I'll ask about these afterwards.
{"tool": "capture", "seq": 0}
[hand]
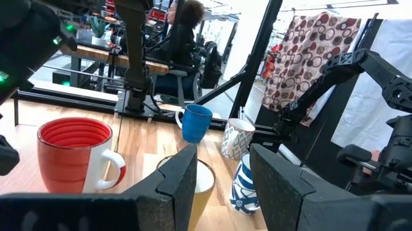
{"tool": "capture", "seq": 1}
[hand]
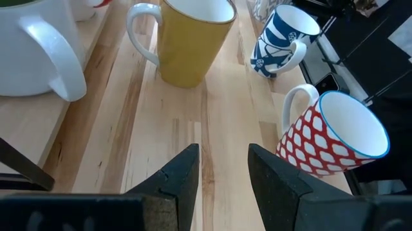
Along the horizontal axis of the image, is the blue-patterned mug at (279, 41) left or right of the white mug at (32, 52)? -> Right
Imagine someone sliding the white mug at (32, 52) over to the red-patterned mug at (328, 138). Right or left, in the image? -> Right
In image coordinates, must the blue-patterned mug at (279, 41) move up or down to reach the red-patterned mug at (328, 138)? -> Down
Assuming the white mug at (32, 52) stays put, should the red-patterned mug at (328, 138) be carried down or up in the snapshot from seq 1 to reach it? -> Up
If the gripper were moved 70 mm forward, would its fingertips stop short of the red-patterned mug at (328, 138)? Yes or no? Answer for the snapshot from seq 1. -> Yes
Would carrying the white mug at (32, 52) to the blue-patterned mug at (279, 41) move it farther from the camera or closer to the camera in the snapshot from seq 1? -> Farther
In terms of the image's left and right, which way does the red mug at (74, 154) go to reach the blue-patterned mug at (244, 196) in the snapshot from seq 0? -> Right
